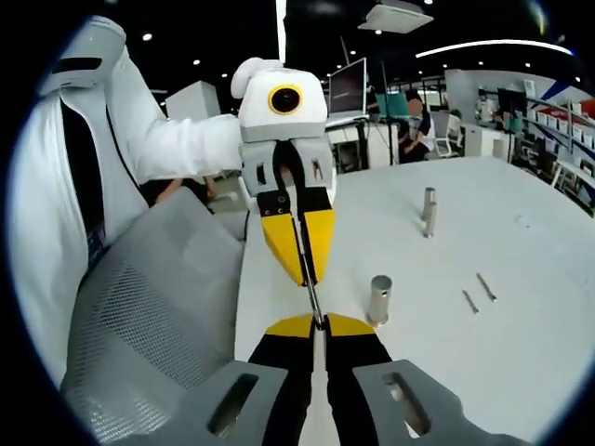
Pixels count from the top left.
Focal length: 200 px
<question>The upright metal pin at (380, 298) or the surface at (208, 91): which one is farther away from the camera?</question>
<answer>surface at (208, 91)</answer>
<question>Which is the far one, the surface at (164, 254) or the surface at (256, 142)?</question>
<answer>surface at (164, 254)</answer>
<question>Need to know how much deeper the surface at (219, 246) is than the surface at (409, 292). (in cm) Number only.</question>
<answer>10.5</answer>
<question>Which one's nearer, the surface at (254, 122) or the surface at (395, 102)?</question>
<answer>surface at (254, 122)</answer>
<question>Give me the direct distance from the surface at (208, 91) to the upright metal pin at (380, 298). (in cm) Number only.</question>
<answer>504.9</answer>
